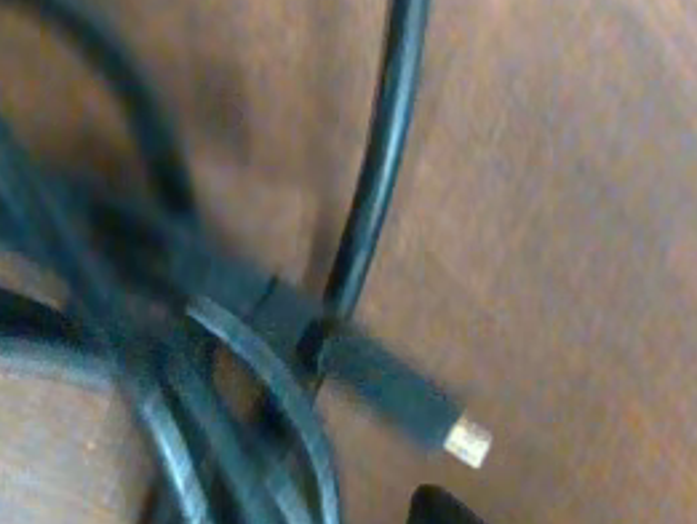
Operator: Which of pixel column 580, row 60 or pixel column 361, row 148 is the shorter distance from the camera?
Robot: The closer one is pixel column 361, row 148.
Operator: Which of pixel column 335, row 474 or pixel column 618, row 290 is the shorter distance from the camera?
Robot: The closer one is pixel column 335, row 474.
Operator: Which of pixel column 610, row 388 or pixel column 1, row 220 is the shorter distance from the camera?
Robot: The closer one is pixel column 1, row 220.
Operator: Please report the distance between the lens and pixel column 329, row 236.
Robot: Close to 0.148 m.
Operator: I'd like to know the distance between pixel column 1, row 220 and pixel column 618, row 290.
Robot: Best guess: 0.132 m.
